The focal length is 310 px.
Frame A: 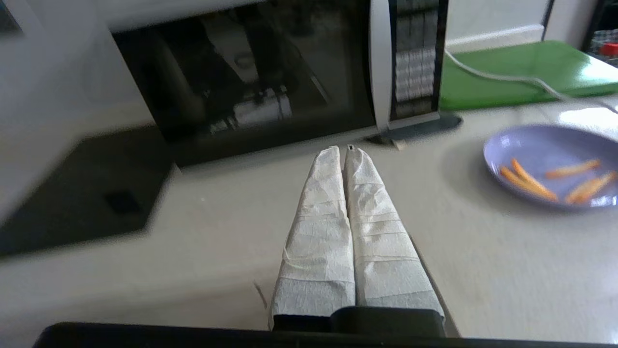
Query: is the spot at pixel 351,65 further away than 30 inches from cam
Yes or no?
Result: No
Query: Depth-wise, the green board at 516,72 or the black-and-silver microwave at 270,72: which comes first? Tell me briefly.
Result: That's the black-and-silver microwave.
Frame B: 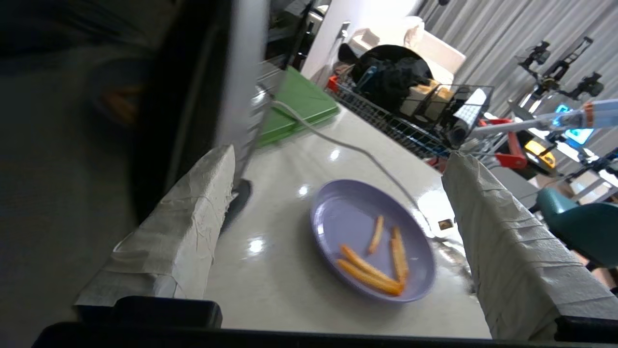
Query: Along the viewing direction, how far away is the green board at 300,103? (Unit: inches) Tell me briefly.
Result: About 23 inches.
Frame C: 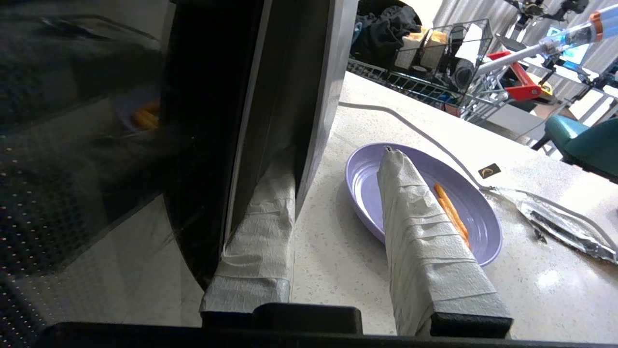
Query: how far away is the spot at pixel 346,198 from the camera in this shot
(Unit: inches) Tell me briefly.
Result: Looks like 15 inches.
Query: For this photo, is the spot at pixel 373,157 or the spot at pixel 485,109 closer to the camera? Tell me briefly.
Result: The spot at pixel 373,157 is in front.
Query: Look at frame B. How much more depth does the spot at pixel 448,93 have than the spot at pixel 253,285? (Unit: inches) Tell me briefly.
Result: The spot at pixel 448,93 is farther by 29 inches.
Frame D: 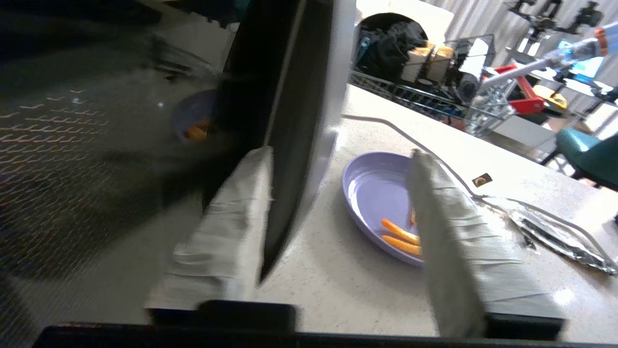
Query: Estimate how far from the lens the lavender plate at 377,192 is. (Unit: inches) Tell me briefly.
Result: The lavender plate at 377,192 sits about 18 inches away.
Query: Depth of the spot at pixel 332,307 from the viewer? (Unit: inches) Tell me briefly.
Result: Looks like 12 inches.
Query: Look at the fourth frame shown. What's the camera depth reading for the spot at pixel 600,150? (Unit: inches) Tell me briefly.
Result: Close to 53 inches.
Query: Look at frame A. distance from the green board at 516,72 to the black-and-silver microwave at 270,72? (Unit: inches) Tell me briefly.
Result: Best guess: 22 inches.
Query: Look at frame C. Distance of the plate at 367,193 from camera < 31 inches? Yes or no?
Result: Yes
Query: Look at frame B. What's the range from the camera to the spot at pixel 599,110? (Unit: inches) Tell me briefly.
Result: Close to 38 inches.
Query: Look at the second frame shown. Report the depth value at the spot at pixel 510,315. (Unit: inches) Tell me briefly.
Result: Estimated at 3 inches.
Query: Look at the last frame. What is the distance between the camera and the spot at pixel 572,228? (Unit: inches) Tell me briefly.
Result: Estimated at 20 inches.
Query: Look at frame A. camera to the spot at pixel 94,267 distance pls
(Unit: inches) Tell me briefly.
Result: That's 18 inches.
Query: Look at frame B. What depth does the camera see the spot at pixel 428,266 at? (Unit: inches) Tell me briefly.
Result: About 17 inches.
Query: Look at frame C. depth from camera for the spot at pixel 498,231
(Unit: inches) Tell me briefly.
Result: 14 inches, roughly.
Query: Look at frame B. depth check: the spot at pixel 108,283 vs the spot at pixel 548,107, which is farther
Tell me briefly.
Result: The spot at pixel 548,107 lies farther out.
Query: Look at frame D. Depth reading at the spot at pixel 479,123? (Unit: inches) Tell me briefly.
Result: The camera is 39 inches from the spot at pixel 479,123.
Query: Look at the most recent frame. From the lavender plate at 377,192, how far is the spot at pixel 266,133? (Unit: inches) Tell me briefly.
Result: Looks like 13 inches.
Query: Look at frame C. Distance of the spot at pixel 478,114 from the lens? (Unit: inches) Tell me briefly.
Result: I'd estimate 38 inches.
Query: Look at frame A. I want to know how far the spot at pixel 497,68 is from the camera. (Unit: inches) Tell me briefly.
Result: Estimated at 28 inches.
